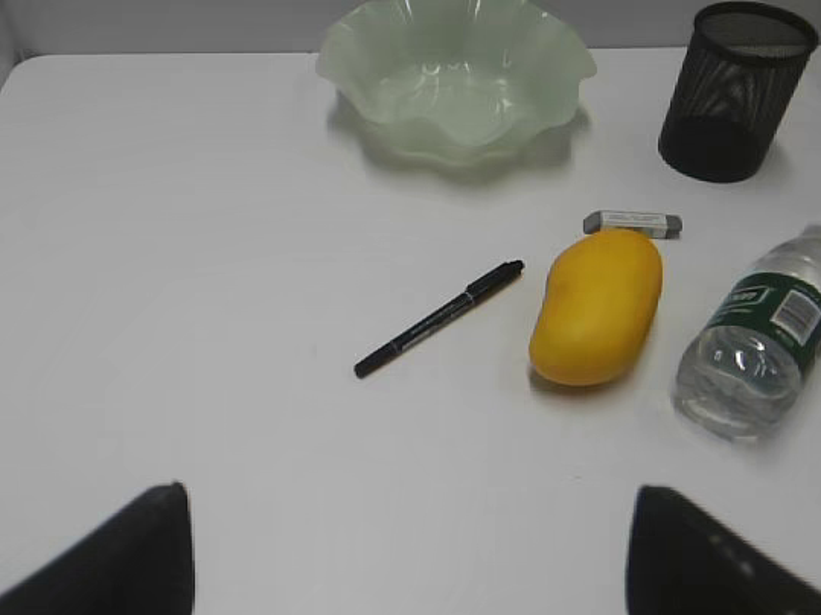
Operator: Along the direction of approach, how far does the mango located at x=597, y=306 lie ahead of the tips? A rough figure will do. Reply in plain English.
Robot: Only counting the approach direction, the mango located at x=597, y=306 is forward of the fingertip plane by 29 cm.
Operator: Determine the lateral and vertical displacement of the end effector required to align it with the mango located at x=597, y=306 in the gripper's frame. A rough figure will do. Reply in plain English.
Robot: The in-plane displacement from the gripper axis to the mango located at x=597, y=306 amounts to 11 cm right and 6 cm down.
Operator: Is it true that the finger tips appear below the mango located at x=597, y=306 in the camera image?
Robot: Yes.
